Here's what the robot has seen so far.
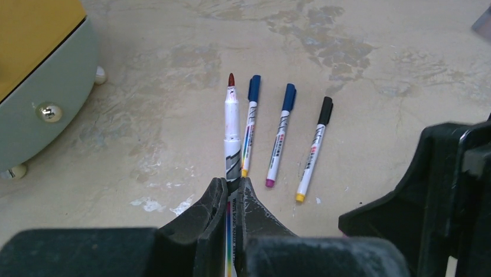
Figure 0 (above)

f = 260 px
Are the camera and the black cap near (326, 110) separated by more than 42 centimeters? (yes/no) no
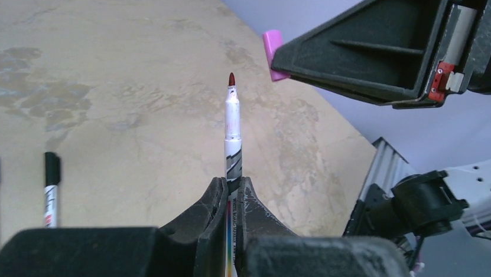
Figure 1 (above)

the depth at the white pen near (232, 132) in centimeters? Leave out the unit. 13.9
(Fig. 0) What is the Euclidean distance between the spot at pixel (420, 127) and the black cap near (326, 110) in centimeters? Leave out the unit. 12.4
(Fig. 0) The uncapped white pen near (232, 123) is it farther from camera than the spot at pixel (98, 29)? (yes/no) no
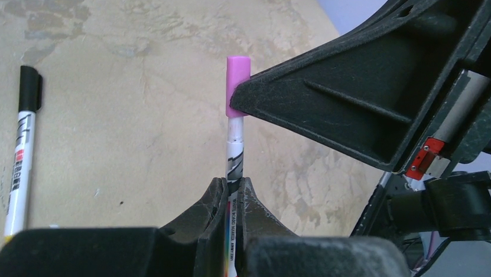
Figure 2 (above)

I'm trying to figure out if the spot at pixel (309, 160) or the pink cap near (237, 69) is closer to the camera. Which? pink cap near (237, 69)
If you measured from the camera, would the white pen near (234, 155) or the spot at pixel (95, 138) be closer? white pen near (234, 155)
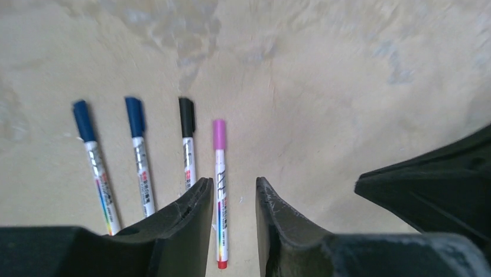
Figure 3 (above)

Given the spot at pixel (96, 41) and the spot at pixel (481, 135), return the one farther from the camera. spot at pixel (96, 41)
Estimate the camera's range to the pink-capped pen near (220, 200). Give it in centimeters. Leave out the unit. 25.3
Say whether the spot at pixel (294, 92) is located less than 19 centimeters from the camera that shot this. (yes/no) no
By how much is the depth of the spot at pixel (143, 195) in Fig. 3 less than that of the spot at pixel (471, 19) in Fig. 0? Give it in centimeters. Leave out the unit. 15.1
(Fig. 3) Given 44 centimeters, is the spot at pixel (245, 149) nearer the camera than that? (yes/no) yes
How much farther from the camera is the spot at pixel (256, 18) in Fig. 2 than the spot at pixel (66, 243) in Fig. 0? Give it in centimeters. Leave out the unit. 39.9
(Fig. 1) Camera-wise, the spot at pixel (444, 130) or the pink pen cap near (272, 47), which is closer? pink pen cap near (272, 47)
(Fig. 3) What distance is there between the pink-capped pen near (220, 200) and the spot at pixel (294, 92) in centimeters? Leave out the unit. 14.0
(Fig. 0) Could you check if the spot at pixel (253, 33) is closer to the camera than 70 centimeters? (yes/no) yes
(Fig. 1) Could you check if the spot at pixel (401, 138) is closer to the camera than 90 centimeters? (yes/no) yes
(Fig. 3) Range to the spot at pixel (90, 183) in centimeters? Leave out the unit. 24.4
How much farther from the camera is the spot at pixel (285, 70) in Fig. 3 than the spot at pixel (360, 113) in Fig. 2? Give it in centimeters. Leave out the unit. 16.3
